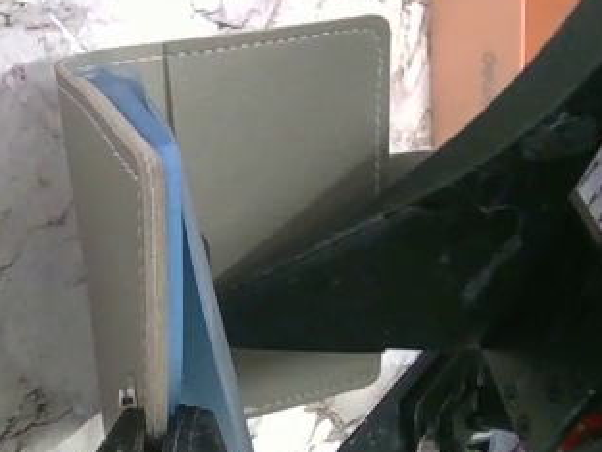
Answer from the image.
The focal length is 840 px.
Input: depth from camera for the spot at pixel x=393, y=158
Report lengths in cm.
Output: Around 22 centimeters.
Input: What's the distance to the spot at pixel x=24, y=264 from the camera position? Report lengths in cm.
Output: Around 20 centimeters.
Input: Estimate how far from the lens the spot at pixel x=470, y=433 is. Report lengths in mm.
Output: Around 493 millimeters.
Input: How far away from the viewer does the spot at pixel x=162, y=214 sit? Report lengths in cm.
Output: Around 12 centimeters.
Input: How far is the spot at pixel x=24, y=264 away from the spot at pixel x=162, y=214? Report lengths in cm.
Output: Around 9 centimeters.
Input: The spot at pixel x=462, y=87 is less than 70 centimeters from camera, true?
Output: Yes.
